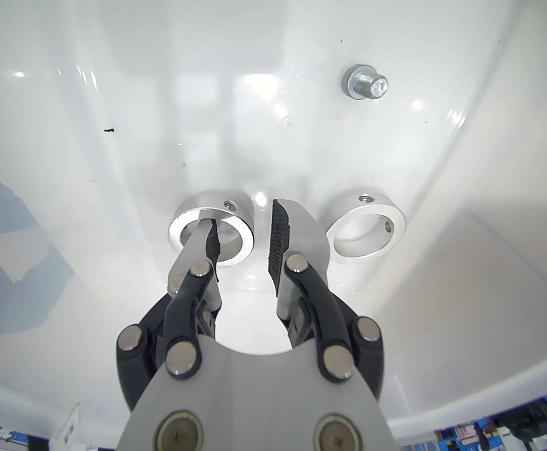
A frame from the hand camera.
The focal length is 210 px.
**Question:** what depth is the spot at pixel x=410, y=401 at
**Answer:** 128mm

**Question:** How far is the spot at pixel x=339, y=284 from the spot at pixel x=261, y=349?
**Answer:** 162mm

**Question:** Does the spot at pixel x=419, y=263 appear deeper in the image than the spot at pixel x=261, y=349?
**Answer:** nope

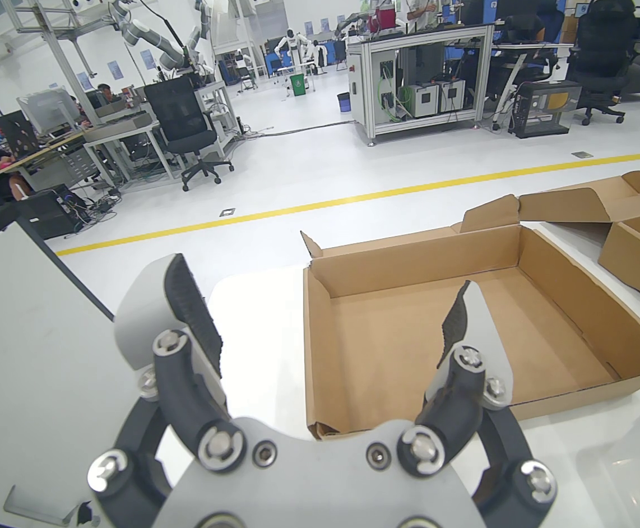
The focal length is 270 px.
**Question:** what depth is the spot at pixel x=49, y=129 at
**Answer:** 2975mm

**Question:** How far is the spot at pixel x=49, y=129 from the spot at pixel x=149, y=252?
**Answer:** 2642mm

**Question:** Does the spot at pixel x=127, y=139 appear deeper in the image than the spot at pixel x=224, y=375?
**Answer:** yep

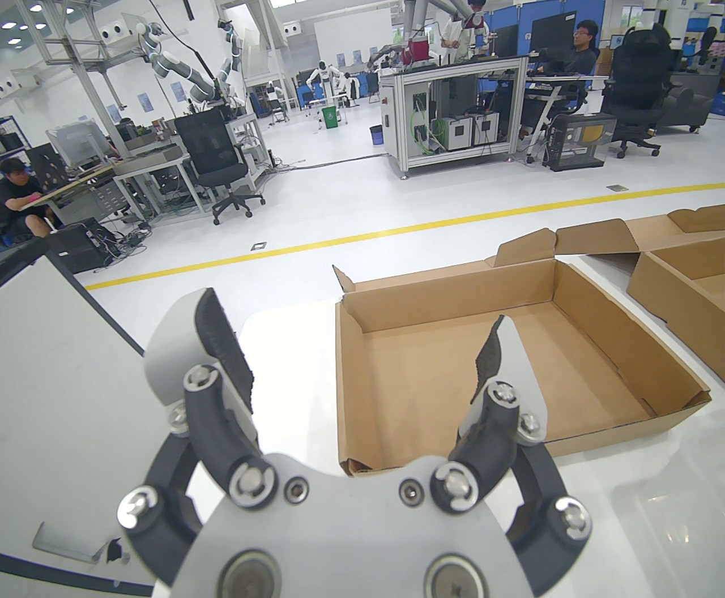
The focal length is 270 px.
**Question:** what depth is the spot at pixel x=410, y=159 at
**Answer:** 2865mm

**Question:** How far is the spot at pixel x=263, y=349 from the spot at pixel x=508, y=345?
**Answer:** 396mm

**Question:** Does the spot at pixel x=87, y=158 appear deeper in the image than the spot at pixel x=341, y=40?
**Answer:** nope

